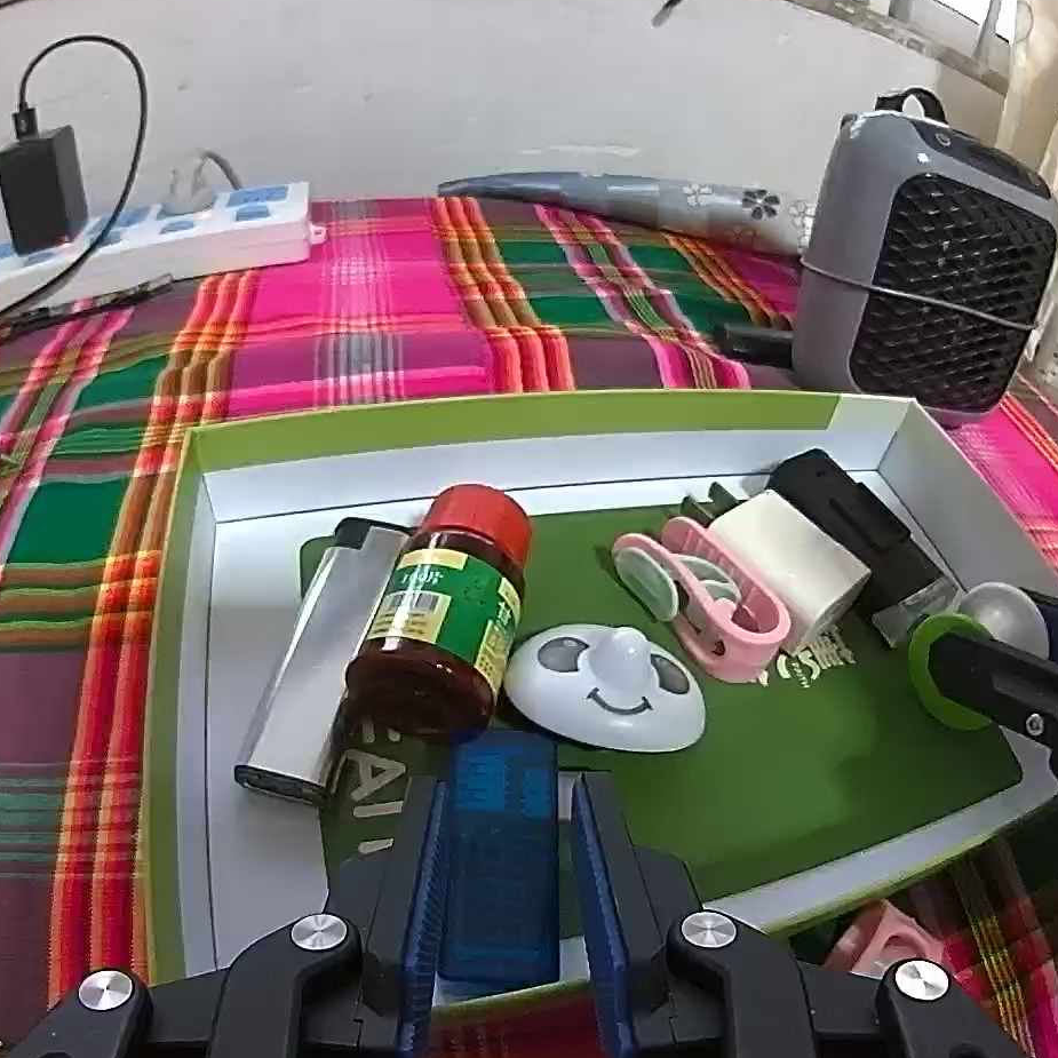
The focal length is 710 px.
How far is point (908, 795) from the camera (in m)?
0.15
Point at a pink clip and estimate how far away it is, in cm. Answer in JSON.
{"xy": [703, 598], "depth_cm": 16.6}
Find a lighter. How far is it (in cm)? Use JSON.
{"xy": [316, 661], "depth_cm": 15.4}
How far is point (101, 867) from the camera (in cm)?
12.9
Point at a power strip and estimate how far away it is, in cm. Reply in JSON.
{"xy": [104, 255], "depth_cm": 28.5}
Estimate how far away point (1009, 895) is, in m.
0.14
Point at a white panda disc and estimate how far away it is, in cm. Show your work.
Pixel: (606, 684)
Edges: (602, 748), (609, 626)
Span in the image = √((609 - 602)² + (748 - 626)²) = 122 px
Actual span ≈ 2.6 cm
Depth = focal length · actual span / span in the image = 710 · 2.6 / 122 = 15.1 cm
